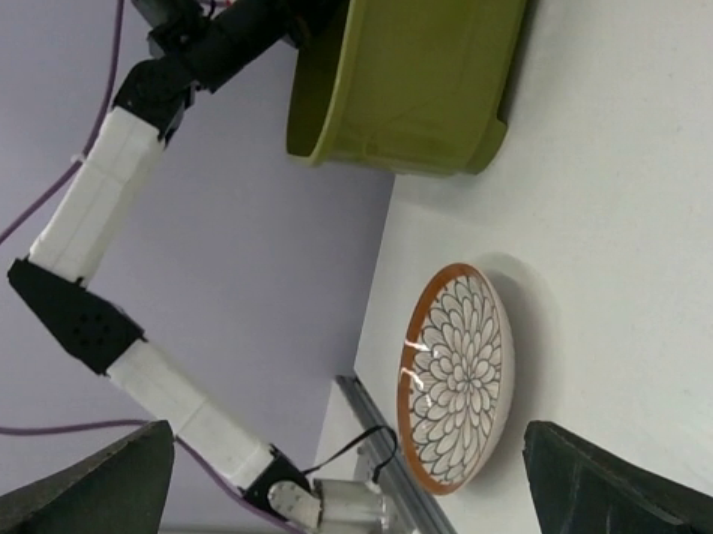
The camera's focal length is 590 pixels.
| gripper lateral delta to the olive-green rectangular plastic bin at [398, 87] (metres) | 0.041 right |
| the patterned plate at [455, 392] depth value (metres) | 0.545 |
| the patterned plate lateral side vs the fingertips | right |
| distance from camera to the olive-green rectangular plastic bin (metres) | 0.478 |
